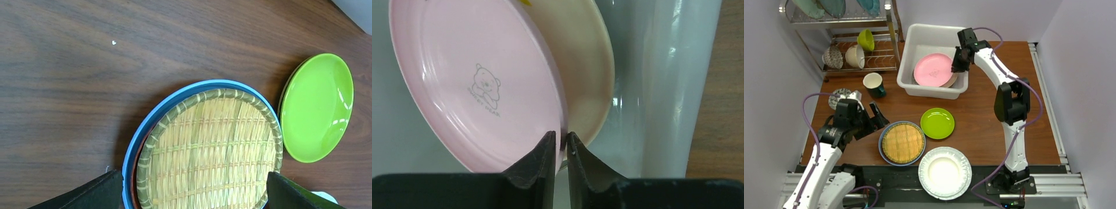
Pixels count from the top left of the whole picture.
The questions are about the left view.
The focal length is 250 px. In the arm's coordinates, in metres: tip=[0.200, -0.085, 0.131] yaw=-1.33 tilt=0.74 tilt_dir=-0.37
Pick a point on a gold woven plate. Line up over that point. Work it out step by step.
Gold woven plate: at (210, 164)
Where the gripper would land: (151, 139)
Error right in the image ≈ 0.068 m
Error up in the image ≈ -0.040 m
Image right, in the arm's axes = (cos(yaw), sin(yaw)) = (cos(-1.33), sin(-1.33)) = (0.238, -0.971)
Image up, in the arm's axes = (-sin(yaw), cos(yaw)) = (0.971, 0.238)
Move = error right × image right + error up × image up = 0.068 × (0.238, -0.971) + (-0.040) × (0.971, 0.238) = (-0.023, -0.076) m
New position = tip + move = (0.200, -0.085) + (-0.023, -0.076) = (0.177, -0.161) m
Length of the move = √((-0.023)² + (-0.076)²) = 0.079 m
Lined up already (within 0.02 m)? 0.079 ≥ 0.02, so no
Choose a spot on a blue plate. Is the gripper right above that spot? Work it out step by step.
Blue plate: at (128, 171)
Where the gripper would land: (151, 139)
Error right in the image ≈ -0.022 m
Error up in the image ≈ -0.028 m
Image right, in the arm's axes = (cos(yaw), sin(yaw)) = (cos(-1.33), sin(-1.33)) = (0.238, -0.971)
Image up, in the arm's axes = (-sin(yaw), cos(yaw)) = (0.971, 0.238)
Move = error right × image right + error up × image up = -0.022 × (0.238, -0.971) + (-0.028) × (0.971, 0.238) = (-0.032, 0.015) m
New position = tip + move = (0.200, -0.085) + (-0.032, 0.015) = (0.168, -0.070) m
Length of the move = √((-0.032)² + 0.015²) = 0.035 m
Lined up (within 0.02 m)? 0.035 ≥ 0.02, so no
